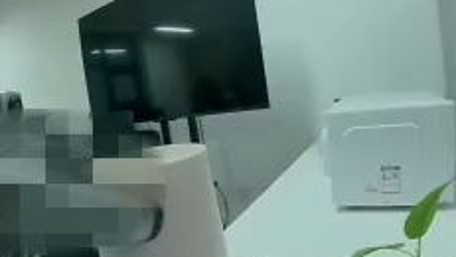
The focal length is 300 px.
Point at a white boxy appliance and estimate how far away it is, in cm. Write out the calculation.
Position in the image: (389, 147)
Edge pixels: (322, 150), (455, 150)
Size in pixels = 455 − 322 = 133 px
Physical size ≈ 30.7 cm
Distance = focal length × physical size ÷ size in pixels = 300 × 30.7 ÷ 133 = 69.2 cm
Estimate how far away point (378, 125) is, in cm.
65.0
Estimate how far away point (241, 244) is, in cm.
63.4
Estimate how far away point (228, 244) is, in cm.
64.2
